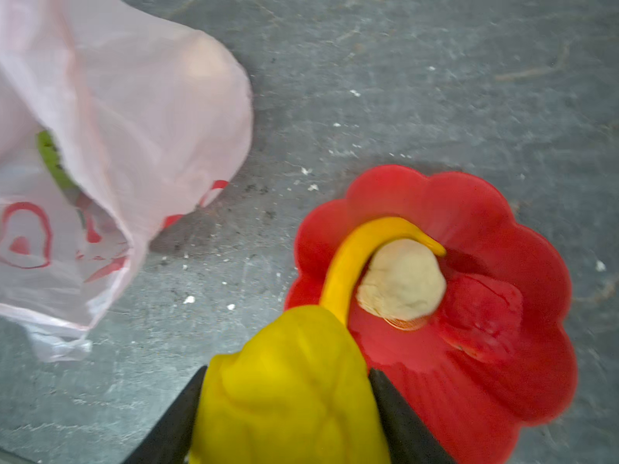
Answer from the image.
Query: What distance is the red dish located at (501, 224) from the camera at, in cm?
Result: 26.3 centimeters.
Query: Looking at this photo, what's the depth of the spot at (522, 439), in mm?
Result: 257 millimeters.
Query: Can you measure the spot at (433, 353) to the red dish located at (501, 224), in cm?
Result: 13.8 centimeters.
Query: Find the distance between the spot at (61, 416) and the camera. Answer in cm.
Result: 27.7 centimeters.
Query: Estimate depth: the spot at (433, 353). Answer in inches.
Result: 10.8 inches.
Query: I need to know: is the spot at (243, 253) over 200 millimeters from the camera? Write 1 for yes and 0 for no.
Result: 1
